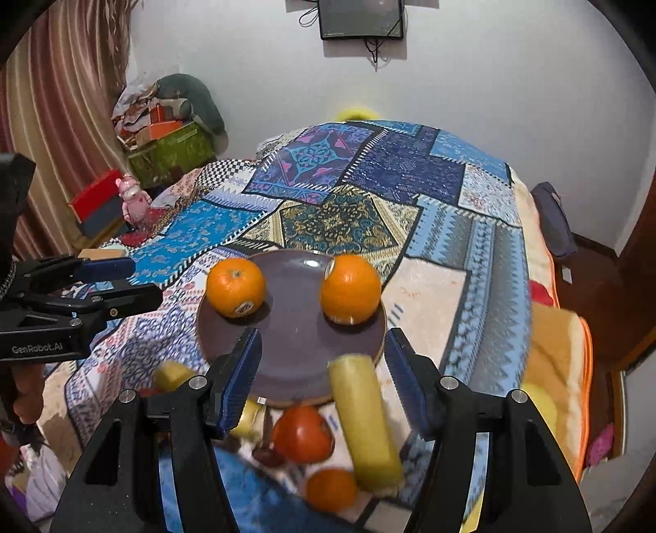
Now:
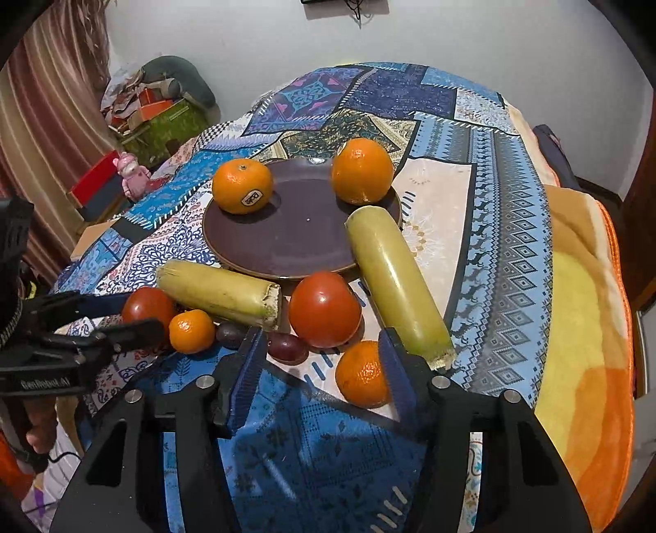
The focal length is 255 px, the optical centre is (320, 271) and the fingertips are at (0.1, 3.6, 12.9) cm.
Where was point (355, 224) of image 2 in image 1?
[336, 374]
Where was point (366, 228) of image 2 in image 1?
[345, 381]
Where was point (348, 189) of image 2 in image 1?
[335, 310]
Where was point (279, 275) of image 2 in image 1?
[266, 400]
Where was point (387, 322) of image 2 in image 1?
[353, 457]
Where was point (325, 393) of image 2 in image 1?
[297, 497]
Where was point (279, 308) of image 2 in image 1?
[264, 428]
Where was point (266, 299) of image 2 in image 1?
[254, 424]
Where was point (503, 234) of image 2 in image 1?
[477, 369]
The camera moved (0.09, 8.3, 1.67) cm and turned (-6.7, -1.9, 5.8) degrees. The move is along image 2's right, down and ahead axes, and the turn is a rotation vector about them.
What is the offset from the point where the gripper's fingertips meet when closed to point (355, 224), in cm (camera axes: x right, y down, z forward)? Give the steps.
In image 1: (336, 374)
Lens distortion: small
Without the rotation = (336, 374) rotated by (6.7, 1.9, -5.8) degrees = (352, 339)
Parallax in y = 339 - 224 = 115 px
Pixels from centre = 339 - 271 = 68 px
Depth = (focal length * move down - pixels from centre * move ahead) / parallax = (255 * 8.3 - 68 * 1.67) / 115 = (2116.5 - 113.56) / 115 = 2002.94 / 115 = 17.4 cm
Right of the camera = (x - centre x) * depth / focal length = (355 - 320) * 17.4 / 255 = 2.4 cm
Down from the camera = (y - centre y) * depth / focal length = (224 - 271) * 17.4 / 255 = -3.2 cm
Offset = (right, down, depth) - fingertips = (2.4, -3.2, 17.4) - (0.1, 3.6, 12.9) = (2.3, -6.8, 4.5) cm
Between the fingers? no
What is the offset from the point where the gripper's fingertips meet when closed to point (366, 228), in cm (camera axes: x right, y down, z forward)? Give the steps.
In image 1: (345, 381)
Lens distortion: too large to triangulate
Depth by eye ~ 16.1 cm
Right of the camera = (x - centre x) * depth / focal length = (366 - 320) * 16.1 / 255 = 2.9 cm
Down from the camera = (y - centre y) * depth / focal length = (228 - 271) * 16.1 / 255 = -2.7 cm
Offset = (right, down, depth) - fingertips = (2.9, -2.7, 16.1) - (0.1, 3.6, 12.9) = (2.8, -6.3, 3.2) cm
Between the fingers? no
